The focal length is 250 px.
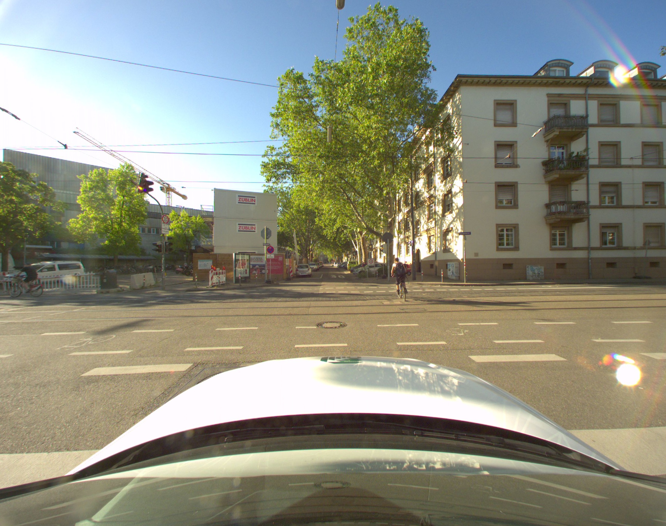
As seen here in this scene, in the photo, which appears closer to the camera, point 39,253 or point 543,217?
point 543,217

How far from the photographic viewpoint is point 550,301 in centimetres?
937

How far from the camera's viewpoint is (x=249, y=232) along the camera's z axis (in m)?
25.3

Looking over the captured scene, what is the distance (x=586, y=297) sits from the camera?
10.1 metres

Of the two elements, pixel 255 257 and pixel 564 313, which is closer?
pixel 564 313

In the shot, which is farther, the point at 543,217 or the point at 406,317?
the point at 543,217

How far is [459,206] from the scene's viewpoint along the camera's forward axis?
19.6 meters

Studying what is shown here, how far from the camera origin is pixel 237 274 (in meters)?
19.6

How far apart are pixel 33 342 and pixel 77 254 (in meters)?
51.6

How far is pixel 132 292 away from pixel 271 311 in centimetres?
1341

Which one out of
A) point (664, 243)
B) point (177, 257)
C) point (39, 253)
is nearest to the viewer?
point (664, 243)

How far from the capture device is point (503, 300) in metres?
9.82

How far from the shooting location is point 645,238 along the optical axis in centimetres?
1945

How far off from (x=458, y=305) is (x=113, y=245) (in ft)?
140

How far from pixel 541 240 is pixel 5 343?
26.7 m

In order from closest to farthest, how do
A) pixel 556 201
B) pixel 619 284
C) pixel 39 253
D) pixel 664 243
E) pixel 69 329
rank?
pixel 69 329, pixel 619 284, pixel 556 201, pixel 664 243, pixel 39 253

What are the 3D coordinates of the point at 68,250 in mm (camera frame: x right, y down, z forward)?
(-49219, -2001, 45592)

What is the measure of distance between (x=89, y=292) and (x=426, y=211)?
28.2 meters

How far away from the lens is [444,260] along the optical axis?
22.2 metres

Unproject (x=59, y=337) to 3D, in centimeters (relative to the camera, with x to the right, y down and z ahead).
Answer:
(-612, 165, 548)

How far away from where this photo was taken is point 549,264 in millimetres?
19062

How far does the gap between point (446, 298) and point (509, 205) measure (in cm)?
1334

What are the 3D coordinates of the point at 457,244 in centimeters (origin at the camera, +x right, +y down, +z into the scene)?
(954, -131, 1979)
